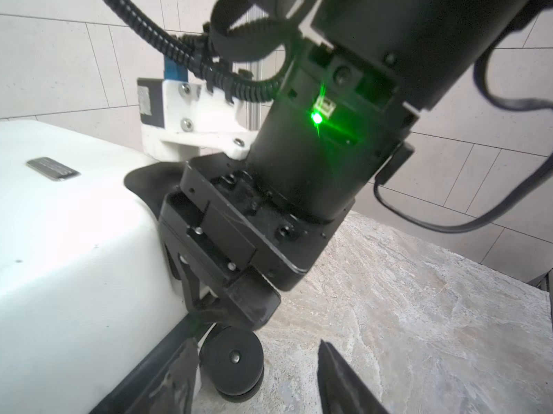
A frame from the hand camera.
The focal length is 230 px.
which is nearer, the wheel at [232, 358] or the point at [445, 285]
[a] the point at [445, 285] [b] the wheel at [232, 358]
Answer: [b]
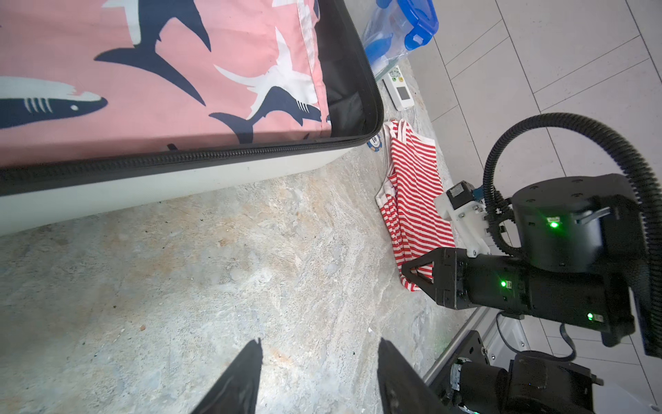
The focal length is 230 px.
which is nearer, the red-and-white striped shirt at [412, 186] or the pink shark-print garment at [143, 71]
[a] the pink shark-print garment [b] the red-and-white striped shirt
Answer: [a]
